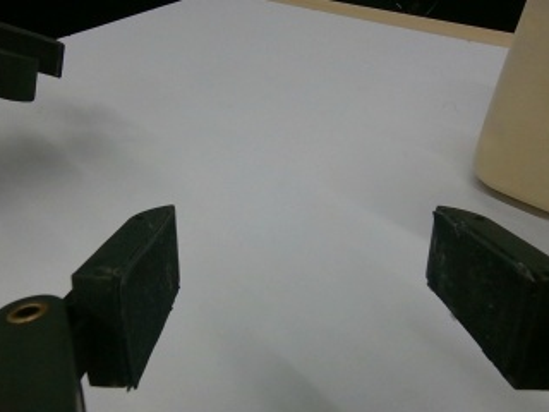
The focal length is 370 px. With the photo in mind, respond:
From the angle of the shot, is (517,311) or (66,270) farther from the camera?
(66,270)

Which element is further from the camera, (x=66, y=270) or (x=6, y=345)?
(x=66, y=270)

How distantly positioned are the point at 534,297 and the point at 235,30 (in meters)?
0.45

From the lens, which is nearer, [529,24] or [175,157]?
[529,24]

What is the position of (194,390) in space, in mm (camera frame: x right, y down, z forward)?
(-31, 71, 143)

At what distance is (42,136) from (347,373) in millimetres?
291

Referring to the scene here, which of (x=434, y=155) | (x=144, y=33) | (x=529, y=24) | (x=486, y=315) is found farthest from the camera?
(x=144, y=33)

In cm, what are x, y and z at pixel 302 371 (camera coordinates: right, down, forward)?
(1.1, 6.5, 14.6)

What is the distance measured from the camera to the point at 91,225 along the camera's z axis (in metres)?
0.22

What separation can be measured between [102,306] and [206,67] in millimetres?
344

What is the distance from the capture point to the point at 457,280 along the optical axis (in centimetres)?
8.8

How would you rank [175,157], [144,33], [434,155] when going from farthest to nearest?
[144,33]
[175,157]
[434,155]

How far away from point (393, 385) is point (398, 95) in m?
0.23

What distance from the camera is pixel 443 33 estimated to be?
1.426 ft

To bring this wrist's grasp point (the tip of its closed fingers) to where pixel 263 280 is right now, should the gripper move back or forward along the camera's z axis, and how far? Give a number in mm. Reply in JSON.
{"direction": "forward", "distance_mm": 66}

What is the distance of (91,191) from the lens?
23.9 centimetres

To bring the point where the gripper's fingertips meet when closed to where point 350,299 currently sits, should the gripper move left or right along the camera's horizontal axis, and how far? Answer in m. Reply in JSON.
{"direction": "right", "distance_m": 0.026}

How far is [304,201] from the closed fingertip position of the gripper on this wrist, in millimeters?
104

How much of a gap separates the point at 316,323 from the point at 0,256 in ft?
0.58

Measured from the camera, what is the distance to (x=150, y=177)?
0.25m

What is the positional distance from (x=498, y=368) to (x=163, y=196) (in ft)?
0.64

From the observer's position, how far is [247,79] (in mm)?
342

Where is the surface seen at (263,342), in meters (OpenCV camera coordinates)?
(-0.005, 0.057, 0.155)

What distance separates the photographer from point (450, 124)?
262mm

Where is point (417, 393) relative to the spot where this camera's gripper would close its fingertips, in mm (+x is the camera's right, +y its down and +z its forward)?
(45, 62, 24)

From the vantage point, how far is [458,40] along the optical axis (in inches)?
14.58

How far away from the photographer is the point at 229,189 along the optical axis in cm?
22.9
